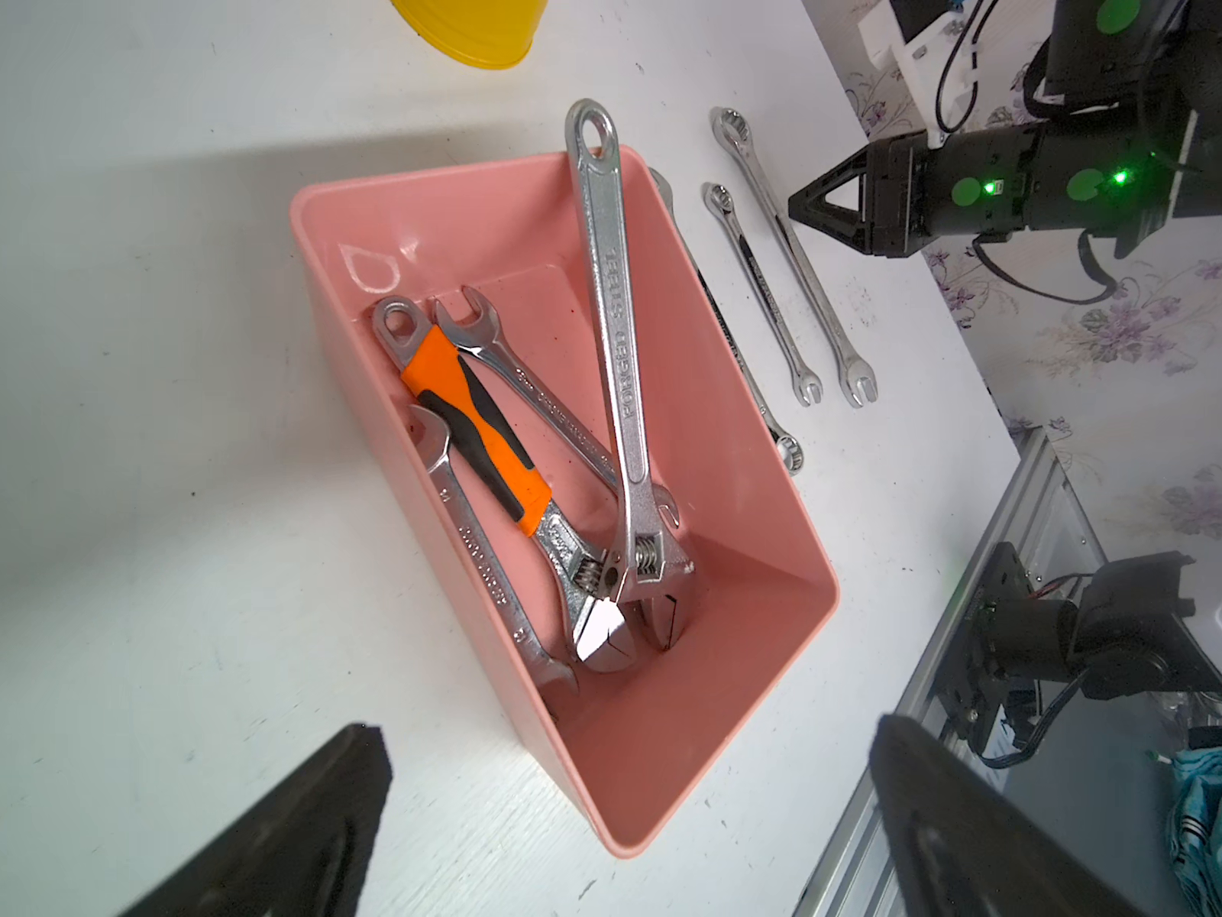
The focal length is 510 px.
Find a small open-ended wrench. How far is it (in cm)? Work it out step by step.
Location: (431, 431)
Edge pixels: (414, 406), (555, 681)
Span in the image = √((555 - 414)² + (681 - 406)²) = 309 px
Real span ≈ 13.8 cm
Distance from the camera = focal length × real span / span in the image = 510 × 13.8 / 309 = 22.8 cm
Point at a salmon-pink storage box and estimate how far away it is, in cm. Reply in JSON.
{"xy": [415, 234], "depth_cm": 21.2}
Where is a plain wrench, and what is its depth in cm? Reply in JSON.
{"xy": [731, 128], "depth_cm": 42.4}
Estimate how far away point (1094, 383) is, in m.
0.599
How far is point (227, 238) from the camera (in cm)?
21.8
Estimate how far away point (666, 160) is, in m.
0.379
